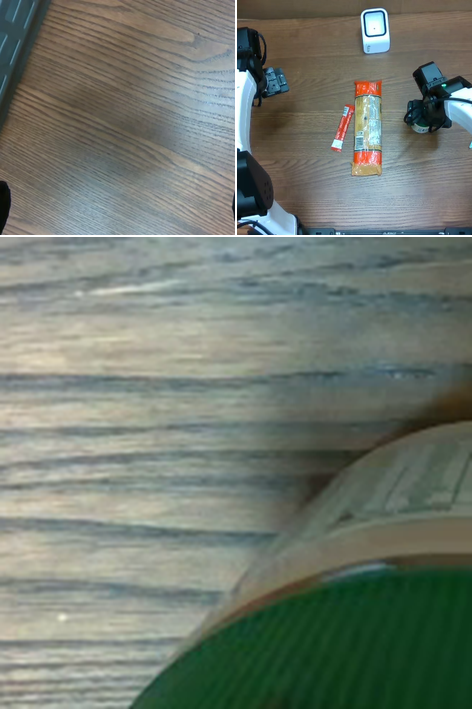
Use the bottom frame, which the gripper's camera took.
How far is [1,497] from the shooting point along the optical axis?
0.15 meters

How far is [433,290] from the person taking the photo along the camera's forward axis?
12.2cm

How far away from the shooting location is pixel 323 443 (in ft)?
0.43

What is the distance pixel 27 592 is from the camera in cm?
15.3

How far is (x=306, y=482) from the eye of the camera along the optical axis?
13.4 cm

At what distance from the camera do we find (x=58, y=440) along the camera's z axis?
0.14 meters

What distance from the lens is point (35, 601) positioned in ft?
0.50

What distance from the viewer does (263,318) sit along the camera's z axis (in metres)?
0.13

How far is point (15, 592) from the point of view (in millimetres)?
153
